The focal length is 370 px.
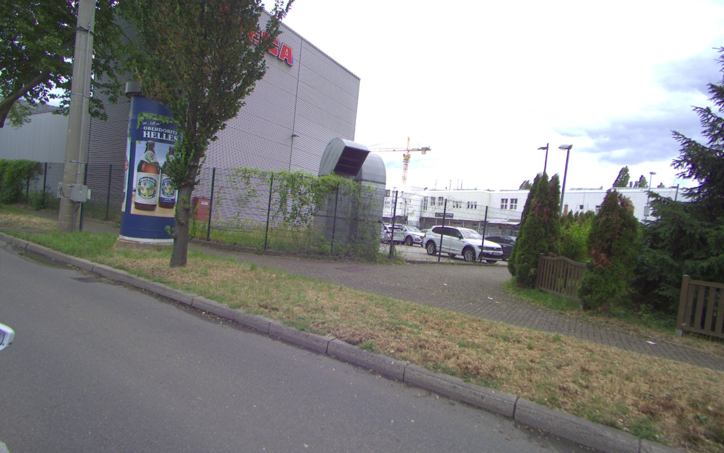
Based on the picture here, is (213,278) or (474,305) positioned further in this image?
(474,305)

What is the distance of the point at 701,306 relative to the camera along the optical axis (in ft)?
22.1

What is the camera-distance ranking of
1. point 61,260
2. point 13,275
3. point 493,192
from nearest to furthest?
point 13,275
point 61,260
point 493,192

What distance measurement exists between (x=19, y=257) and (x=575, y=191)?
7107 cm

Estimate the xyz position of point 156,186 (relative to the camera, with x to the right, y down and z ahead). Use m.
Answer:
(-5.39, -1.25, 9.69)

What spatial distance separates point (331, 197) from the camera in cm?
1382

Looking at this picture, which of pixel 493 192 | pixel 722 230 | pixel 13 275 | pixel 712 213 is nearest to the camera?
pixel 13 275

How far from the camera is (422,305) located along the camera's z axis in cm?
697

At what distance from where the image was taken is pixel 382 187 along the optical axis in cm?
1519

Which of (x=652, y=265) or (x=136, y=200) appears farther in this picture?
(x=136, y=200)

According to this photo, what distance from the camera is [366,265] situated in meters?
13.0

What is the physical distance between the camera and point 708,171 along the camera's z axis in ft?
26.2

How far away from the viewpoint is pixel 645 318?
781cm

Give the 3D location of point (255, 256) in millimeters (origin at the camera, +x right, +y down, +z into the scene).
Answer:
(-3608, 619, 12369)

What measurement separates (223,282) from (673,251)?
970cm

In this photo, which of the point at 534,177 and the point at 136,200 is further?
the point at 534,177

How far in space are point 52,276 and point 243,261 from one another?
455 cm

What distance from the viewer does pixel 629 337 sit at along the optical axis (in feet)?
22.2

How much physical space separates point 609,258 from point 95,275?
430 inches

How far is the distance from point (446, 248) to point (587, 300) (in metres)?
11.5

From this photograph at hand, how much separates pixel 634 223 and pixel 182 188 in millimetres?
9234

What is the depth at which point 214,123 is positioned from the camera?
7.63 metres

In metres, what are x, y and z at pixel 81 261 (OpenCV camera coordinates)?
(-6.28, 0.54, 8.29)
